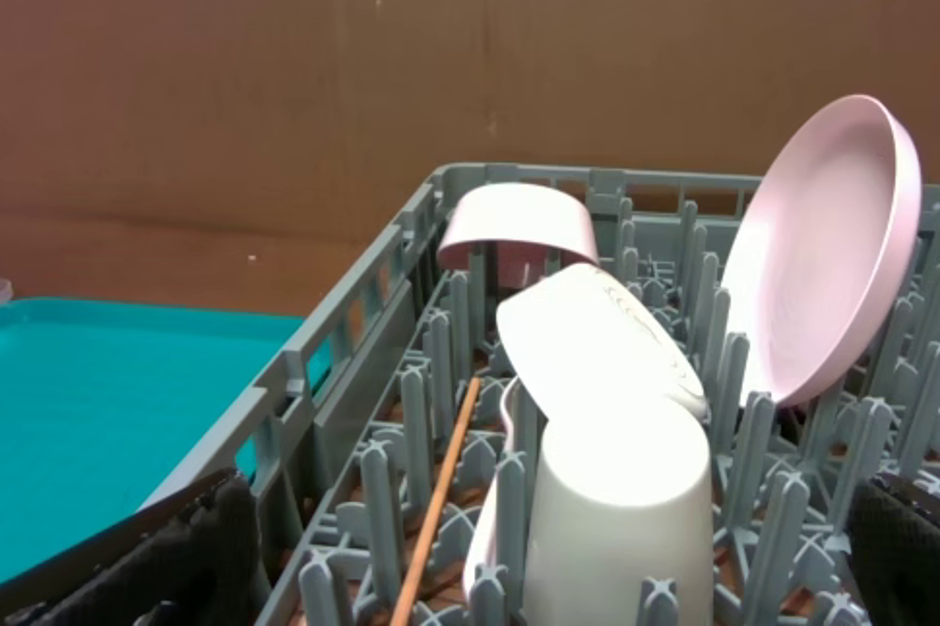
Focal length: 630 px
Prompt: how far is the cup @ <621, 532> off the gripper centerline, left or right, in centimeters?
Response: 2.1 cm right

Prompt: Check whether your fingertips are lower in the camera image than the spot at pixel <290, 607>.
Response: no

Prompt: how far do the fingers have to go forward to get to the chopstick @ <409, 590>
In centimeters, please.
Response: 10.9 cm

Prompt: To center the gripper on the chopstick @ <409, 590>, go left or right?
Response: left

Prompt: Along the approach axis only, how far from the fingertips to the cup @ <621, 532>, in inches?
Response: 2.8 in

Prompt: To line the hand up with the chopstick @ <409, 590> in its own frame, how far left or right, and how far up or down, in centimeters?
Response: 6.0 cm left, then 15.6 cm down

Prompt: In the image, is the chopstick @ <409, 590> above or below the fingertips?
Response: below

